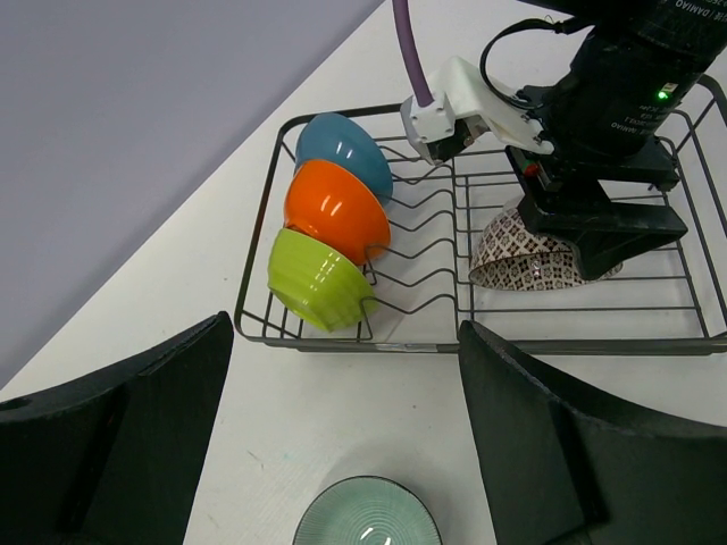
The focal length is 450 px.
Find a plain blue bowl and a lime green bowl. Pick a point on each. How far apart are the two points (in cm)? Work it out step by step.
Plain blue bowl: pixel (332, 136), depth ≈ 42.4 cm
Lime green bowl: pixel (314, 281), depth ≈ 37.0 cm
Difference across the image ≈ 13.7 cm
Depth difference = 42.4 − 37.0 = 5.4 cm
Total distance = √(difference across the image² + depth difference²) = √(13.7² + 5.4²) = 14.7 cm
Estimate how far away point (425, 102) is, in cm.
22.9
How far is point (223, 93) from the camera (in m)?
0.590
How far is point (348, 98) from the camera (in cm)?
63.9
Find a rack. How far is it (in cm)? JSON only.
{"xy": [662, 307], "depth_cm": 40.6}
